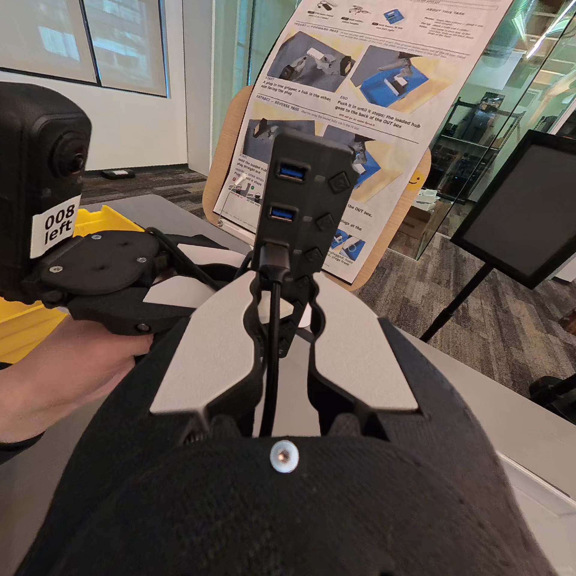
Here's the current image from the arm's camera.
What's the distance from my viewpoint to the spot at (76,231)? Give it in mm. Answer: Close to 438 mm.
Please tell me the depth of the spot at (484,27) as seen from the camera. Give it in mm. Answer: Estimated at 304 mm.
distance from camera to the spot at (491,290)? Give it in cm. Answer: Approximately 242.5 cm.
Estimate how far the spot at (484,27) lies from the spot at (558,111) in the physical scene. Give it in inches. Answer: Around 185.5 in, point to point.
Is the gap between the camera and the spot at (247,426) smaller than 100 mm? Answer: no
